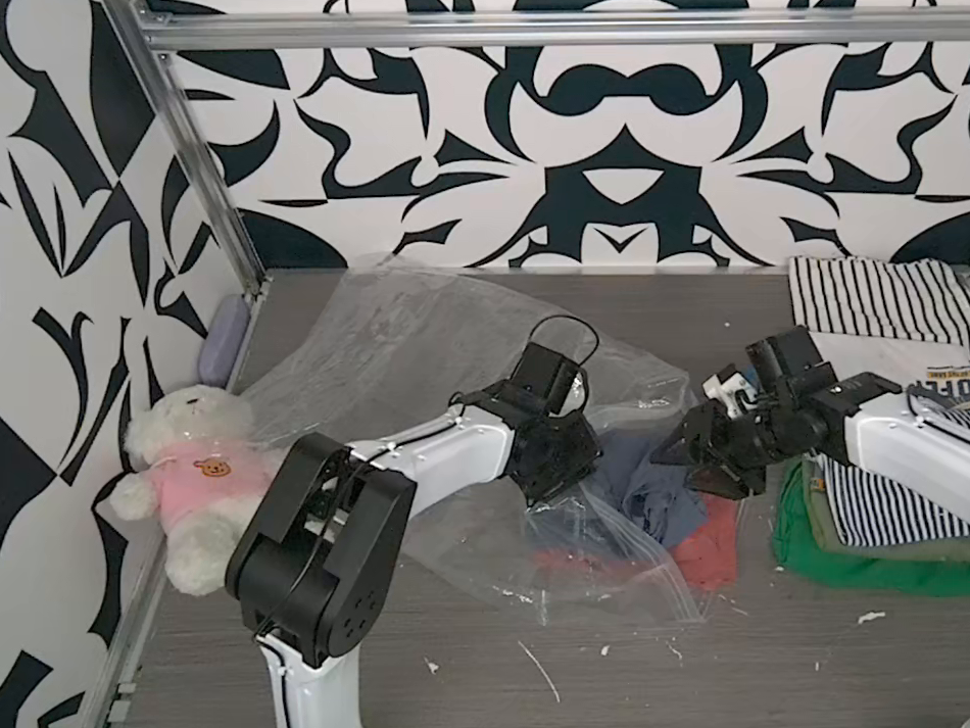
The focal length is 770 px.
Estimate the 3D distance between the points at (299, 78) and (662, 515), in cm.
72.5
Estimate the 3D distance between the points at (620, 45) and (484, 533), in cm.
62.9
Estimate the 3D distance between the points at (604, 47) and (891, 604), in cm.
75.9
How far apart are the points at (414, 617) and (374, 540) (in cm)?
42.4
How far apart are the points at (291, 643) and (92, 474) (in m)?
0.494
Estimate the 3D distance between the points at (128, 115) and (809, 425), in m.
0.918
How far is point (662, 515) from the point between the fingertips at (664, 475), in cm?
4.4
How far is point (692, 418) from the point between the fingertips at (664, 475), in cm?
8.9
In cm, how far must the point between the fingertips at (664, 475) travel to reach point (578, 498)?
10.5
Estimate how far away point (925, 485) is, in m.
0.592
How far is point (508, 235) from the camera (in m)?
1.220
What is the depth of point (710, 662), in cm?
85.6
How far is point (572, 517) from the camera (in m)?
0.894
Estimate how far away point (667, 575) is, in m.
0.821
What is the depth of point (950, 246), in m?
1.245
